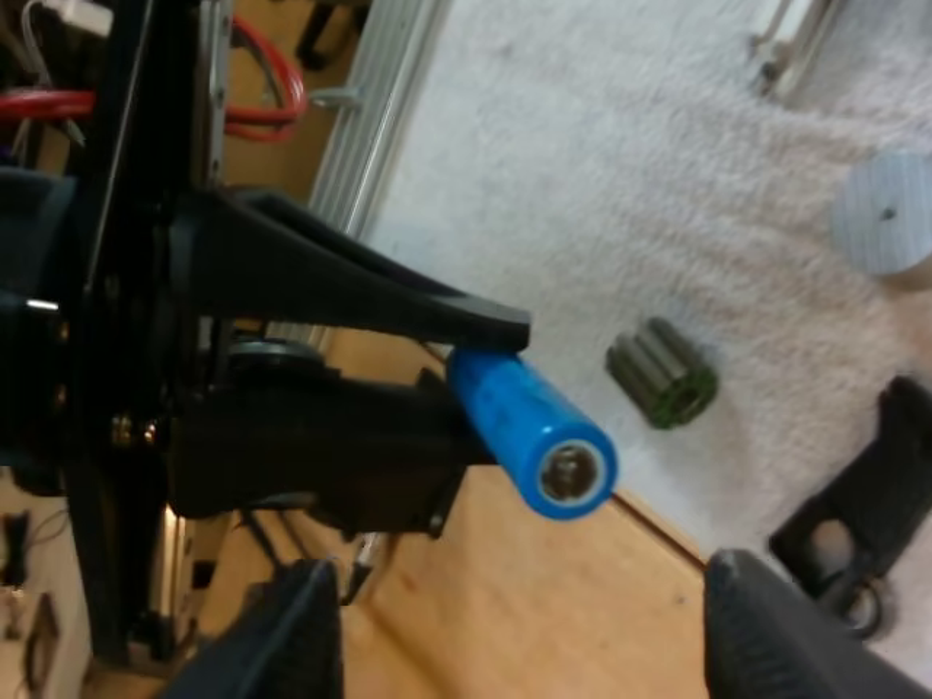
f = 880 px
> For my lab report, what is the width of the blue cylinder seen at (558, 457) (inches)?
About 0.7 inches, judging by the image.
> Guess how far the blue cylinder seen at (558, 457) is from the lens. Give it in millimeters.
151 millimeters or so.
